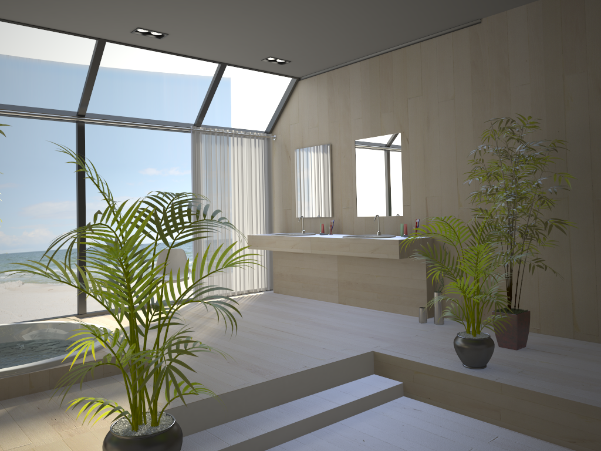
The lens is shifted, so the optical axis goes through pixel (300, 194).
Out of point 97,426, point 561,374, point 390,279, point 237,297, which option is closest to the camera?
point 97,426

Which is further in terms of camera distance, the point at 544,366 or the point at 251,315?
the point at 251,315

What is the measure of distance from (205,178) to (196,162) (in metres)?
0.22

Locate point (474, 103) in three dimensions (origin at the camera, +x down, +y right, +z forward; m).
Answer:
(-0.83, 1.59, 4.75)

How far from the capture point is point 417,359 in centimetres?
362

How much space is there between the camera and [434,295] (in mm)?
4729

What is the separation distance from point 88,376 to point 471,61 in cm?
404

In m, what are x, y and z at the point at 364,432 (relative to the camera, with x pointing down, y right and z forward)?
(1.41, 0.38, 3.08)

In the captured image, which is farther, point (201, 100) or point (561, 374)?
point (201, 100)

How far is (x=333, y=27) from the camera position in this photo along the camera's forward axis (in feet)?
15.9

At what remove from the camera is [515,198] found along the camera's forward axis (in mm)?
3819

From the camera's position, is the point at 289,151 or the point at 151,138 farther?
the point at 151,138

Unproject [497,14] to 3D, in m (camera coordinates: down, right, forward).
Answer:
(-1.58, 1.74, 4.58)

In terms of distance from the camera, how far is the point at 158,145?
16.2m

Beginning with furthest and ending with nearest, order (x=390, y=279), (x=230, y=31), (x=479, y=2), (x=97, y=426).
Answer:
(x=390, y=279)
(x=230, y=31)
(x=479, y=2)
(x=97, y=426)

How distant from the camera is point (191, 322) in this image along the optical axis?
5.07 metres

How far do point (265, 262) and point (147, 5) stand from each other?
3666mm

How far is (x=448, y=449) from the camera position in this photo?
283 centimetres

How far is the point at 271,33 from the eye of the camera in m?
4.96

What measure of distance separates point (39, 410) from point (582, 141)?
4.13 metres

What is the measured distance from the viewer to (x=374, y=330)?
4.54 meters

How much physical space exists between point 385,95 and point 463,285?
265cm

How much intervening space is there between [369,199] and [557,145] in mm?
2071
